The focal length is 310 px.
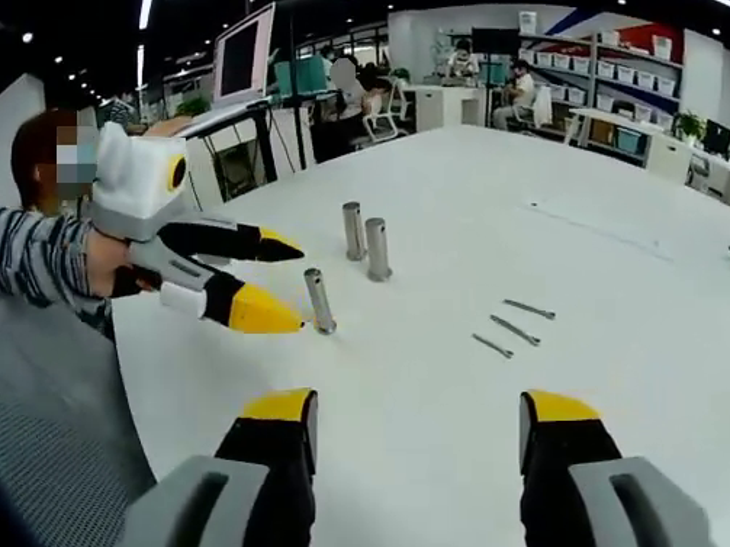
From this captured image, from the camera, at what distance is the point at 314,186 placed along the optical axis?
56.8cm

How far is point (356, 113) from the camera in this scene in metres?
2.252

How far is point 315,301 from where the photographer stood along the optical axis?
247 millimetres

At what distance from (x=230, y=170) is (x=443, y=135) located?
2013 mm

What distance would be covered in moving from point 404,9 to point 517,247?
256.82 inches

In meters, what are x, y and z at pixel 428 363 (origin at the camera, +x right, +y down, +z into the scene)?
(0.048, 0.071, 0.229)

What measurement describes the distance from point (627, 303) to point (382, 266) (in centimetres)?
27.1

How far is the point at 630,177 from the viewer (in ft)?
1.796

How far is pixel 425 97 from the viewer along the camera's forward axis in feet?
9.911

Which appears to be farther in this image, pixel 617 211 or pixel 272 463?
pixel 617 211

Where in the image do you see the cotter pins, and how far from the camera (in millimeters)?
(510, 325), 244 millimeters

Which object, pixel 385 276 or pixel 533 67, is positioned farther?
pixel 533 67

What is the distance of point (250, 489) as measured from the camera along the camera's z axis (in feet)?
0.178

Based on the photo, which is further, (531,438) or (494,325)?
(494,325)

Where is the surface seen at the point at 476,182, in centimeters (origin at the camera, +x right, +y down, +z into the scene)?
(20.5, -16.9, 52.4)

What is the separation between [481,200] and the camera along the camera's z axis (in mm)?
454

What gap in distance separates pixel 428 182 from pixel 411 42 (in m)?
5.970

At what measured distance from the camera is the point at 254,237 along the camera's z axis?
25.4 cm
